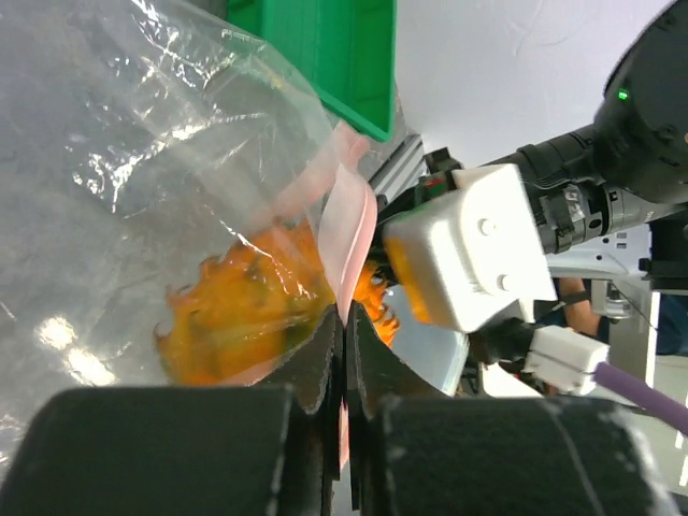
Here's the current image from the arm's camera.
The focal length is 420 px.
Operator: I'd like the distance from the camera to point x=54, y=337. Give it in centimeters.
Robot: 27.0 cm.
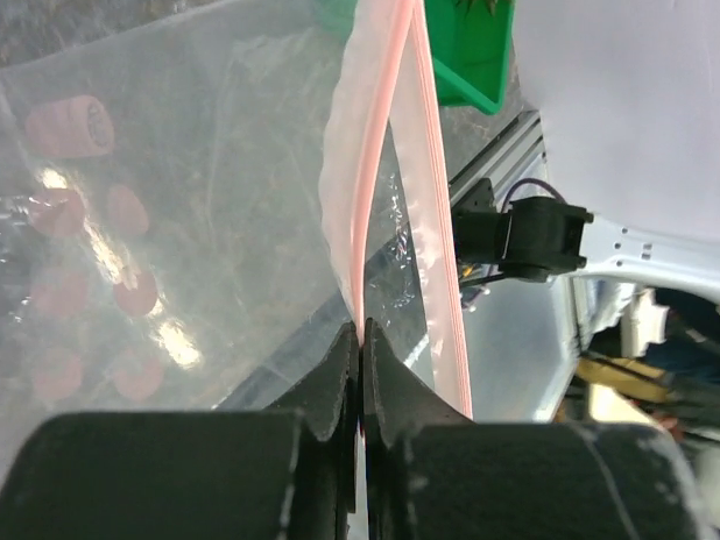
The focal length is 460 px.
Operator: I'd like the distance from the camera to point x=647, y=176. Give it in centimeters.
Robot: 68.7 cm.
